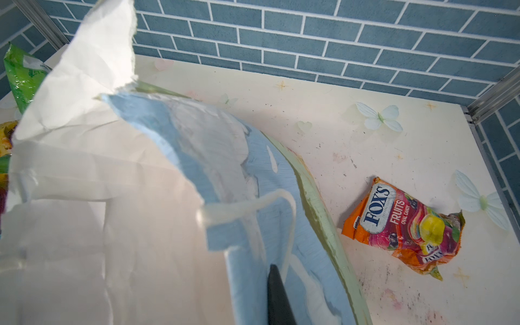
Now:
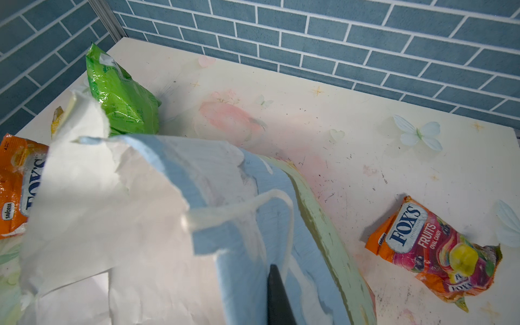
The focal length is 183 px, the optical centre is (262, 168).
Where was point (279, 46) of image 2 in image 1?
[239, 43]
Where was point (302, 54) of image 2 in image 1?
[262, 50]
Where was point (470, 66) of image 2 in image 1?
[416, 50]
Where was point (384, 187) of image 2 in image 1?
[354, 172]
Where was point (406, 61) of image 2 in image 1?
[361, 49]
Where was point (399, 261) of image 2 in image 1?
[375, 242]
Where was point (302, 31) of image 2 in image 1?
[259, 26]
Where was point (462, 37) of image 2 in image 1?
[406, 23]
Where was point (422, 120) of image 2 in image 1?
[382, 104]
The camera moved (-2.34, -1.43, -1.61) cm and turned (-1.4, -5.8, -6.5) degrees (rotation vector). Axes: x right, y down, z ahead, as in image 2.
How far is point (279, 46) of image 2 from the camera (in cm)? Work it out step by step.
In image 1: (239, 43)
Lens distortion: small, but non-square pixels can throw off triangulation
Depth by eye ≈ 48.5 cm
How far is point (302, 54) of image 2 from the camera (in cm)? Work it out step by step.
In image 1: (262, 50)
Lens distortion: small, but non-square pixels can throw off triangulation
Depth by eye ≈ 48.2 cm
